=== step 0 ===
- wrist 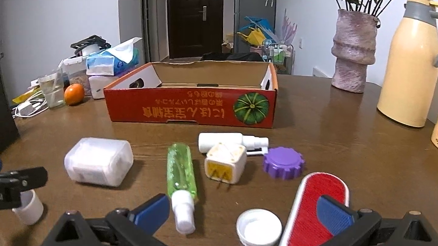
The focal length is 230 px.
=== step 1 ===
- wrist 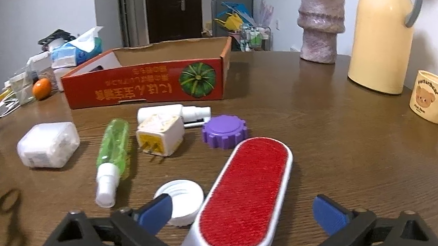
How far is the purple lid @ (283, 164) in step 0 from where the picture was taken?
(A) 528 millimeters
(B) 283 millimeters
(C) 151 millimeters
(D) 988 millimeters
(B)

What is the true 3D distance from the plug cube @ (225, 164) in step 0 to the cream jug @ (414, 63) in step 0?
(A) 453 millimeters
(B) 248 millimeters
(A)

